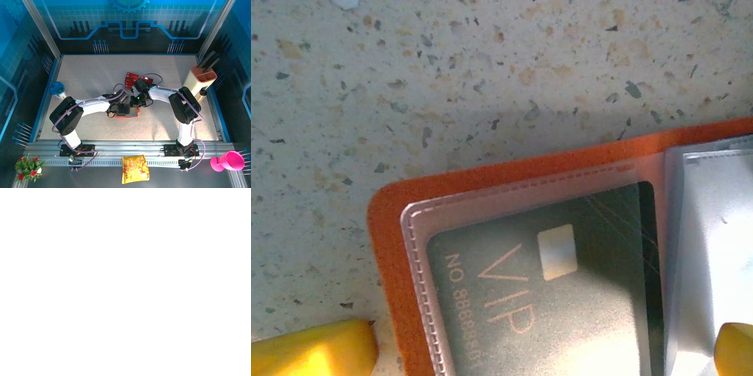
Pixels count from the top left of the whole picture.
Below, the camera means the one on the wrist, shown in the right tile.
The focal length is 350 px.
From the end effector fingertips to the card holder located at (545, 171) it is 4.7 cm.
